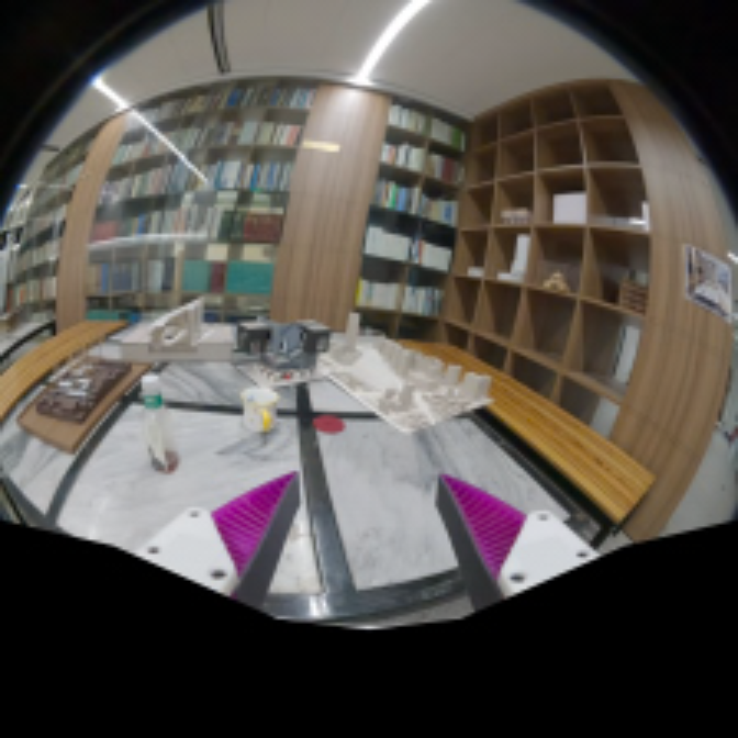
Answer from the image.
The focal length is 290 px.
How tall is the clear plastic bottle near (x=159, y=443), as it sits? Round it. Its top is 8 inches up.
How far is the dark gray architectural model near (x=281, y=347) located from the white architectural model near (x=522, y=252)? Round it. Close to 73 inches.
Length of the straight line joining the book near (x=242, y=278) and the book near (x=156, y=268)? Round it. It comes to 36 inches.
